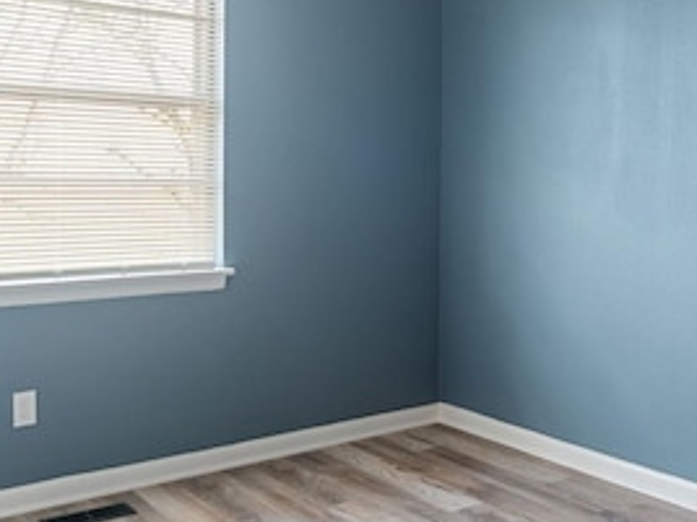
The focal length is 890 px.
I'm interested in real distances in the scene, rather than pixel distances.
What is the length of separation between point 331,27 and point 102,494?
82.8 inches

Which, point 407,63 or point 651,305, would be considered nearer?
point 651,305

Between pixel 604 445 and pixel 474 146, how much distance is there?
1457mm

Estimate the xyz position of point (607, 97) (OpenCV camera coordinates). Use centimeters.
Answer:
(104, -65, 343)

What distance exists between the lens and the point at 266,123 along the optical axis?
3.79 meters

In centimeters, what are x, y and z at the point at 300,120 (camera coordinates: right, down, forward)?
(-20, -61, 388)

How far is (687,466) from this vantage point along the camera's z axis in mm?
3216

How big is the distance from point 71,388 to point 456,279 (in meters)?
1.77

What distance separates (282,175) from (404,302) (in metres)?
0.89

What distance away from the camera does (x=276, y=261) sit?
3875mm

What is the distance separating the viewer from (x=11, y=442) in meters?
3.34

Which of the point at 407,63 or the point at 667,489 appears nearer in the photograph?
the point at 667,489

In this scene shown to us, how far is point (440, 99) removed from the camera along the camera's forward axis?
4271 mm

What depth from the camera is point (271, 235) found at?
385 cm

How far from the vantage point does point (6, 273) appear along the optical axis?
3315 millimetres

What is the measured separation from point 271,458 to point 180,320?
725mm

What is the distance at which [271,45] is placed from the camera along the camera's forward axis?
3.76 metres

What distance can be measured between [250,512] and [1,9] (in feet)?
6.48

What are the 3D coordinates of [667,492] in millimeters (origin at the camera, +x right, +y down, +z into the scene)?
(1189, 855, 3293)

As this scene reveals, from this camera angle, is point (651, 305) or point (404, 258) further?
point (404, 258)

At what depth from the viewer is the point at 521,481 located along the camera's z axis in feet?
11.6
